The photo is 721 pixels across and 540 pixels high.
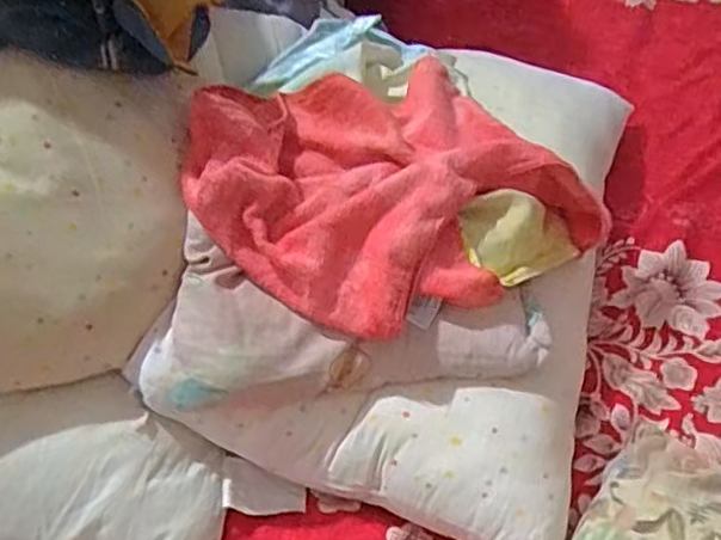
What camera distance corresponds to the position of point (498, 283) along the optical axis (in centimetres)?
62.7

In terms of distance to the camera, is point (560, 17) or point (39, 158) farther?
point (560, 17)

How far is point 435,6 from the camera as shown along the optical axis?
4.000 feet

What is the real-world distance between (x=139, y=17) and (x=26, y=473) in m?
0.385

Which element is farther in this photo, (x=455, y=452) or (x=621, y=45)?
(x=621, y=45)

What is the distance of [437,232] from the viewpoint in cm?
62.2

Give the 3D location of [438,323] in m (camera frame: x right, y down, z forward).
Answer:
(0.066, 0.045, 0.629)

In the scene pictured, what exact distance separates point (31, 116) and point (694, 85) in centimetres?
88.4

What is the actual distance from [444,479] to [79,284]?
336 millimetres

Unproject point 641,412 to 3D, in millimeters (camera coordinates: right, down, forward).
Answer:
(267, 136, 704)

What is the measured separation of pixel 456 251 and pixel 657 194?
39.7 cm

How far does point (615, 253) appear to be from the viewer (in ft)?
2.766

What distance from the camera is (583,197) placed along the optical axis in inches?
27.60

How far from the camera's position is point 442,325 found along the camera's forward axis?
2.056 ft

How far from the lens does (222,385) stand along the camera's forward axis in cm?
60.4

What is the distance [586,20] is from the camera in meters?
1.194

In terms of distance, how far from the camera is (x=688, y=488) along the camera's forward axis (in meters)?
0.601

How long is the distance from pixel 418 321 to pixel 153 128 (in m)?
0.283

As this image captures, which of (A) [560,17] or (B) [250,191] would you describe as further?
(A) [560,17]

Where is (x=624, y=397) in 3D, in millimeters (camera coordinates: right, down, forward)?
(255, 123, 715)

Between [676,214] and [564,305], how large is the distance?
0.940 ft

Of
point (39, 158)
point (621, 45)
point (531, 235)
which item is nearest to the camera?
point (39, 158)

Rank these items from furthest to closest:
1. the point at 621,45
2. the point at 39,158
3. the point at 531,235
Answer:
the point at 621,45 > the point at 531,235 > the point at 39,158
